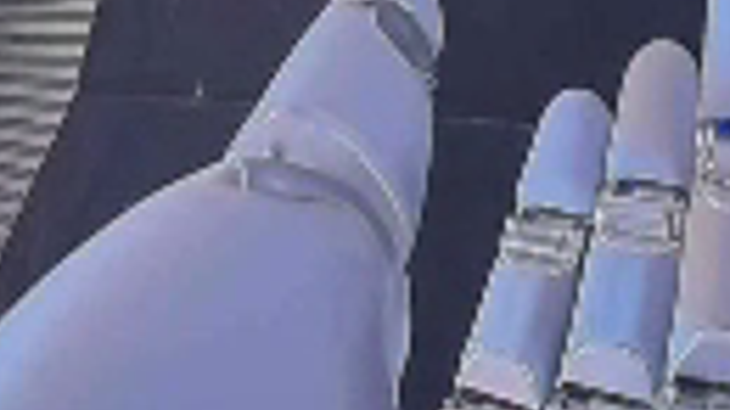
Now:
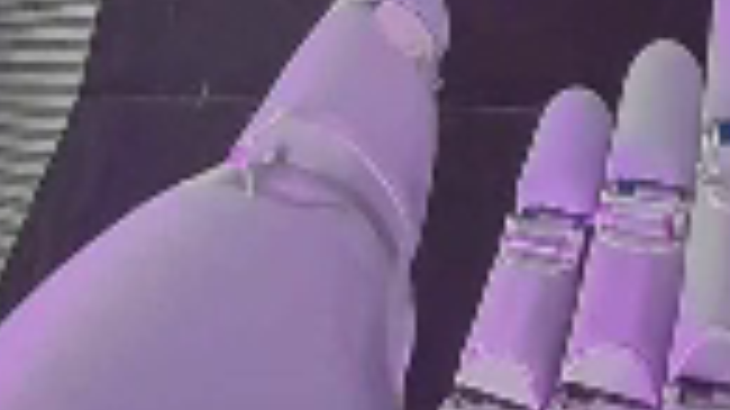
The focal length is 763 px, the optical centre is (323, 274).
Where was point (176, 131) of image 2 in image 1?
[172, 130]
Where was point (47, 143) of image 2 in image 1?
[43, 138]
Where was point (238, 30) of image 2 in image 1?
[236, 34]
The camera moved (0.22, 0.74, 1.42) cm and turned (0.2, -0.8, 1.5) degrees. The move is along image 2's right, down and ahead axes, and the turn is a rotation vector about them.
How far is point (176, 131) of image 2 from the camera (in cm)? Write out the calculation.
Same point in image 1: (172, 130)
Lens distortion: too large to triangulate
Depth by eye ≈ 104.8 cm
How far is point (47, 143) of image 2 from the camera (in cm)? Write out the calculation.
Same point in image 1: (43, 138)
Lens distortion: too large to triangulate
Depth by eye ≈ 121.1 cm
